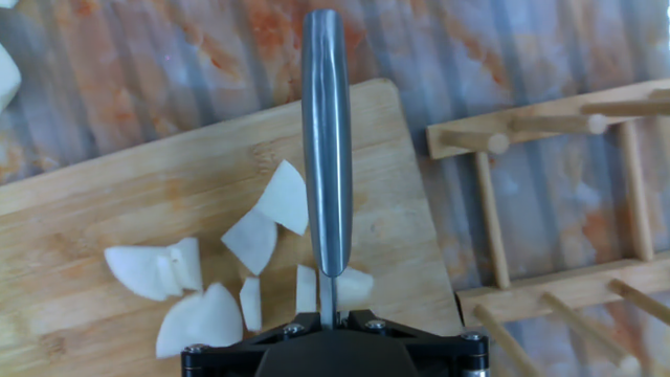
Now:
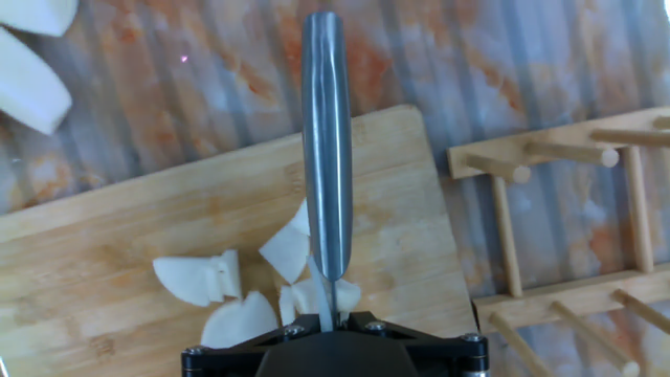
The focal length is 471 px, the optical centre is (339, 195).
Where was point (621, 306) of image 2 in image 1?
[619, 297]
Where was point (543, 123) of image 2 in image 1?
[530, 98]
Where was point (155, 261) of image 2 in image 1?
[107, 251]
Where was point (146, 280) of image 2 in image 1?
[100, 271]
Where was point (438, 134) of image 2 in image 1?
[415, 111]
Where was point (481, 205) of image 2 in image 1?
[464, 189]
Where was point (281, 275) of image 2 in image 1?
[245, 266]
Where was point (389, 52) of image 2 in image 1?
[364, 23]
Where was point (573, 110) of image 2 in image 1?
[562, 84]
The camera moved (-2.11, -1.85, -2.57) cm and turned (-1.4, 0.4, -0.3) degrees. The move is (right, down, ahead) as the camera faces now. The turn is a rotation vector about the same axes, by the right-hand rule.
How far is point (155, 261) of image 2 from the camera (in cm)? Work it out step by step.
Same point in image 1: (107, 251)
Lens distortion: small
Without the rotation = (107, 251) rotated by (1.4, -0.4, 0.3) degrees = (103, 238)
Shift in x = 103 − 155 = -52 px
Pixels from centre = 103 − 339 = -236 px
Depth = (focal length × move right − pixels from centre × move ahead) / shift = (471 × (-2.11) − (-236) × (-2.57)) / (-52) = (-993.81 − 606.52) / (-52) = -1600.33 / (-52) = 30.8 cm
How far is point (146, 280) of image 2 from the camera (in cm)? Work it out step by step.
Same point in image 1: (100, 271)
Lens distortion: small
Without the rotation = (100, 271) rotated by (1.4, -0.4, 0.3) degrees = (96, 258)
Shift in x = 96 − 146 = -50 px
Pixels from centre = 96 − 339 = -243 px
Depth = (focal length × move right − pixels from centre × move ahead) / shift = (471 × (-2.11) − (-243) × (-2.57)) / (-50) = (-993.81 − 624.51) / (-50) = -1618.32 / (-50) = 32.4 cm
